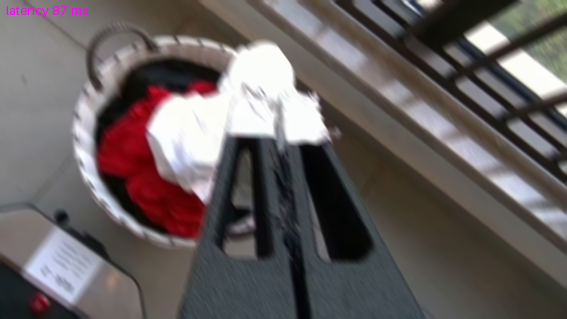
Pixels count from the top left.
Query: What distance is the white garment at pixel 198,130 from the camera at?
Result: 625 millimetres.
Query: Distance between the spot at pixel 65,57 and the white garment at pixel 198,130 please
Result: 465 millimetres.
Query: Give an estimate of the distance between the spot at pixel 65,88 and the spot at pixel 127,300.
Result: 426 millimetres.
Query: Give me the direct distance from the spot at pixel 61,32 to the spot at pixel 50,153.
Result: 241 millimetres.
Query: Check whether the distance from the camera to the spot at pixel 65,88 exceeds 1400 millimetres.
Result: No.
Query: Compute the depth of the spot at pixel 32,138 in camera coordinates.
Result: 894 millimetres.
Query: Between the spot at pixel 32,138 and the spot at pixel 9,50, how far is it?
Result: 180 millimetres.
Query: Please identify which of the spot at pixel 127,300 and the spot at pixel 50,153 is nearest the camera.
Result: The spot at pixel 127,300.
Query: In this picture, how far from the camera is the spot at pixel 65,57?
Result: 923 millimetres.
